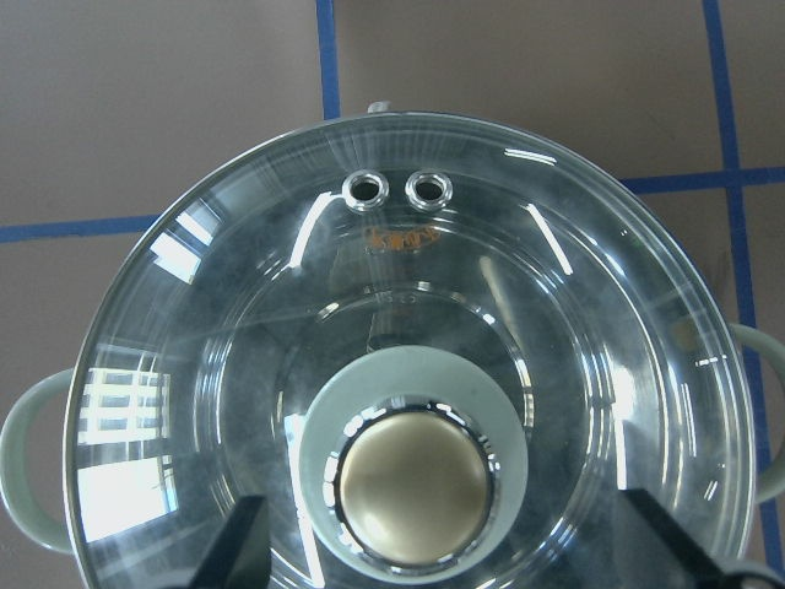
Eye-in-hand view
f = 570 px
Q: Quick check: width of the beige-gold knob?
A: About 3.8 centimeters
